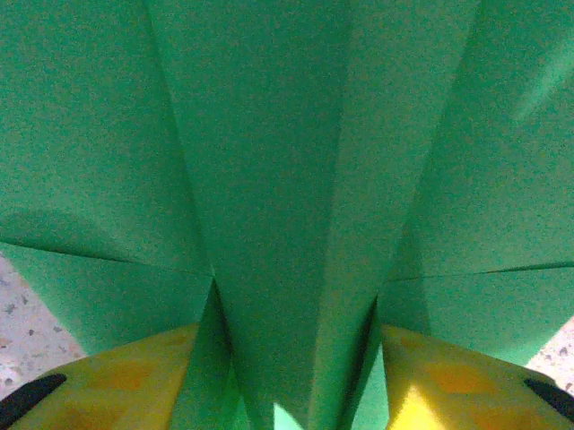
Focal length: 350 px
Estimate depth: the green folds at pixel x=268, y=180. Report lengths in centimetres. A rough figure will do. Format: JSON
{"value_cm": 7}

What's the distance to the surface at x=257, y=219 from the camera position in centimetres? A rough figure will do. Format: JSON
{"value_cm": 7}

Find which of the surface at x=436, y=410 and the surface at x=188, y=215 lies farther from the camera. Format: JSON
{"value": "surface at x=188, y=215"}

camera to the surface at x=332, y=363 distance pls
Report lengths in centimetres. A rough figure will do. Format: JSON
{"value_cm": 8}

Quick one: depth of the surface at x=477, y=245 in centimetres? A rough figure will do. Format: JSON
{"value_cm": 8}

